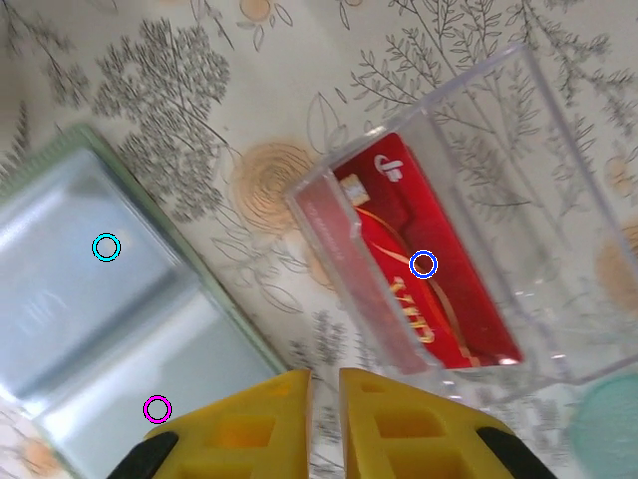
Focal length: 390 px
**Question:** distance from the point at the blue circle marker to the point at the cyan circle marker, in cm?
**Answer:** approx. 12.6 cm

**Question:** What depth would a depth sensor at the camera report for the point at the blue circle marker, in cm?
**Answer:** approx. 13.9 cm

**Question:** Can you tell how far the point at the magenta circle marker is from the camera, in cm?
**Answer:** approx. 16.9 cm

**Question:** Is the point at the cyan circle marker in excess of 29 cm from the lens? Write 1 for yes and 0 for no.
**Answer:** 0

